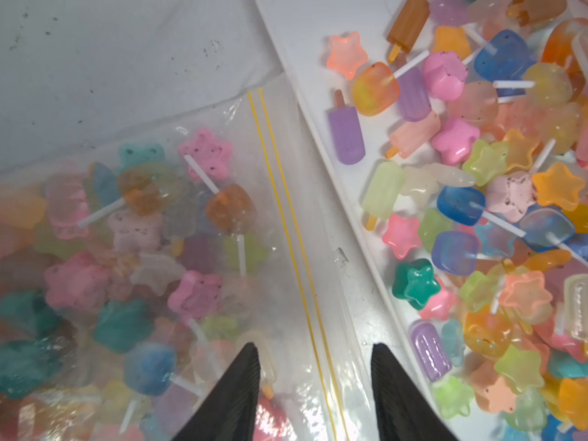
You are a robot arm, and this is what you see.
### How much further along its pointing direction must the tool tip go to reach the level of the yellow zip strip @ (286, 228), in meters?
0.053 meters

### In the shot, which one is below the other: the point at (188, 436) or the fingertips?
The point at (188, 436)

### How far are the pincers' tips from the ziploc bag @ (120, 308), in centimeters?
9.1 centimeters

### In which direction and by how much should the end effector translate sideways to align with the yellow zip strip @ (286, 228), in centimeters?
Left by 1.8 centimeters

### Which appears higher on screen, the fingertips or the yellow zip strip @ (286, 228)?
The yellow zip strip @ (286, 228)

